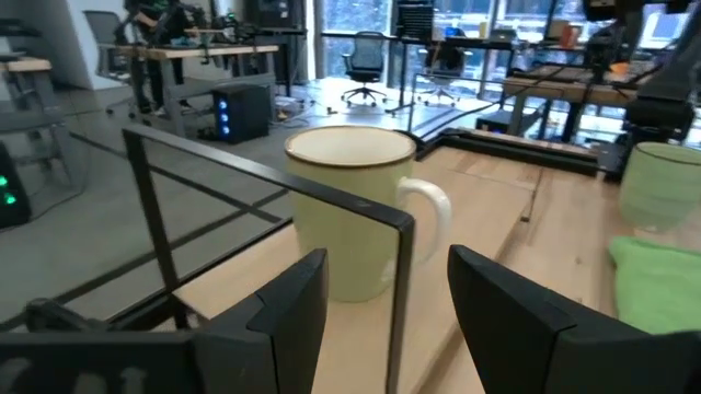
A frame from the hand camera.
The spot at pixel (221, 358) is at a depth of four centimetres.
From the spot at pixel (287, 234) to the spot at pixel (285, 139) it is three hundred twenty-one centimetres.
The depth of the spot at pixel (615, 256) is forty-one centimetres.
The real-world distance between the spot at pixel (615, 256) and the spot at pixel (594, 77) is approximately one hundred seventy-five centimetres.
